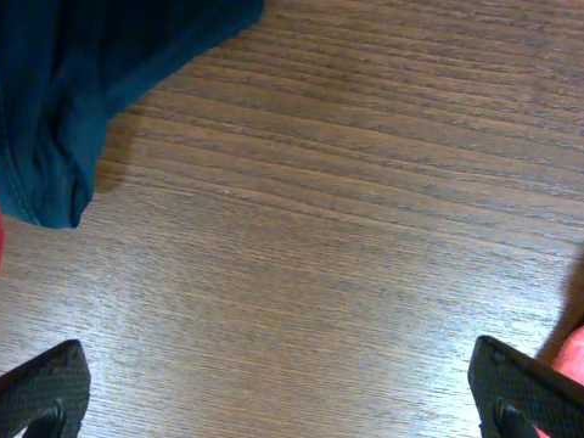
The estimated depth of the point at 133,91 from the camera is 0.128m.
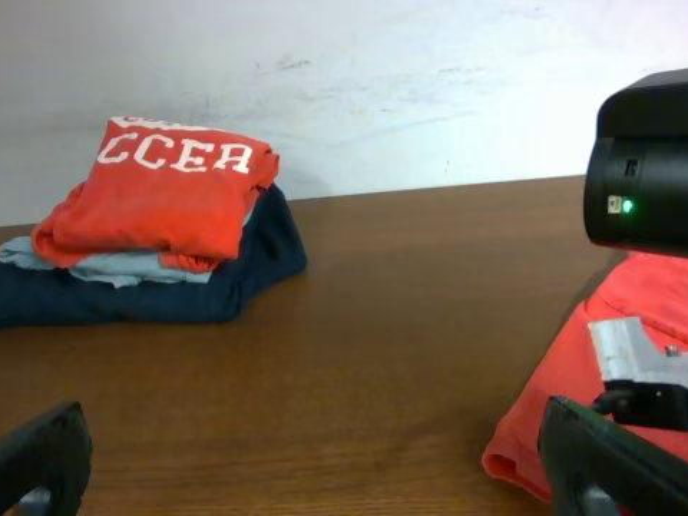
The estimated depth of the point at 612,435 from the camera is 0.077m.
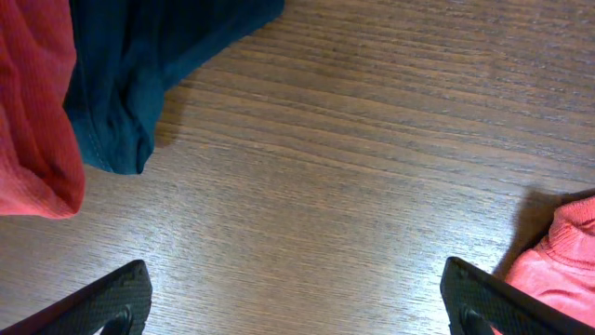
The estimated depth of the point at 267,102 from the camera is 0.146m.
